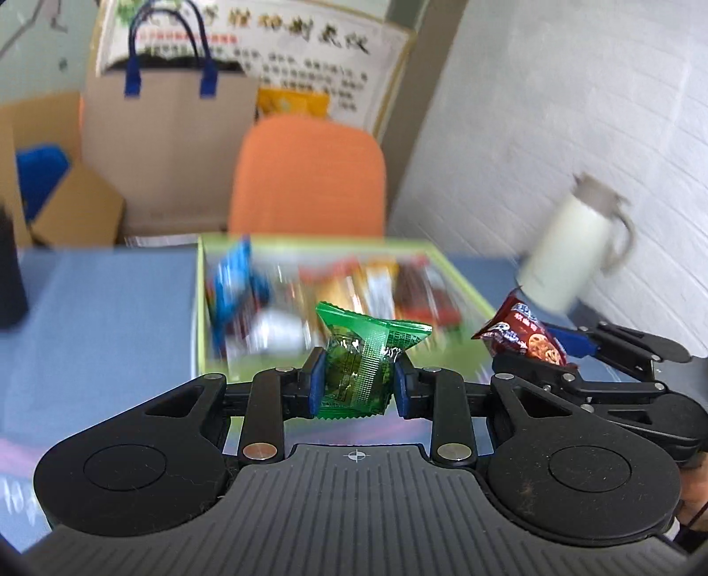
The z-distance from the camera to point (352, 392) is 13 cm.
As far as I can tell, point (289, 142) is 65 cm from the camera.
Relative to the camera, point (452, 381) sits at a depth of 9 cm.
The direct distance between point (289, 142) and point (452, 381) works out to 67 cm.
Point (352, 392) lies at a distance from point (248, 56) of about 98 cm.
The 3D distance between point (191, 145) and point (543, 203) comes to 82 cm.
From the lens, point (543, 203) is about 68 cm away.
For point (248, 56) versus point (579, 71), closer to the camera is point (579, 71).
